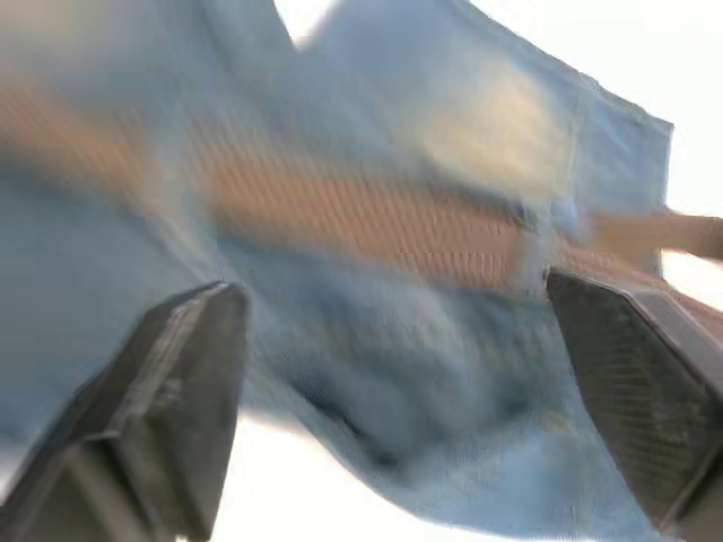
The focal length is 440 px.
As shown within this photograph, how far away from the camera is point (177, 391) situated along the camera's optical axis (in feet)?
0.21

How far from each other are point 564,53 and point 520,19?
0.04 m

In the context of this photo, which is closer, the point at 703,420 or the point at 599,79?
the point at 703,420

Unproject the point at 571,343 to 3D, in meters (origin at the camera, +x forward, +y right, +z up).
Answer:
(0.094, 0.046, -0.017)

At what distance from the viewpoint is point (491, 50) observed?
0.992 feet

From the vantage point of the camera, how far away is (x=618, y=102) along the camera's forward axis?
327 mm

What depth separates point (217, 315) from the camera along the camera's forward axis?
0.267 feet

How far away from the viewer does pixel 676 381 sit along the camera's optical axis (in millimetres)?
62

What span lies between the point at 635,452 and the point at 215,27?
0.24 metres

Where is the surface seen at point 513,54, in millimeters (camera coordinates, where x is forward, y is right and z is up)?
(309, 109, 149)

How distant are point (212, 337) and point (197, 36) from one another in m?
0.19

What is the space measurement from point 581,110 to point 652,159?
6.0 centimetres

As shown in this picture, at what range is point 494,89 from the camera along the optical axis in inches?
11.35

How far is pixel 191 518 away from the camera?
0.07m

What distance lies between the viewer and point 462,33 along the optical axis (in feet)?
0.98

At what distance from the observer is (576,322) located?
89 millimetres

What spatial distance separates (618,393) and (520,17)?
349 millimetres

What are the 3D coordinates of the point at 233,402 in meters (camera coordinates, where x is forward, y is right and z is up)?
(0.084, -0.024, -0.026)
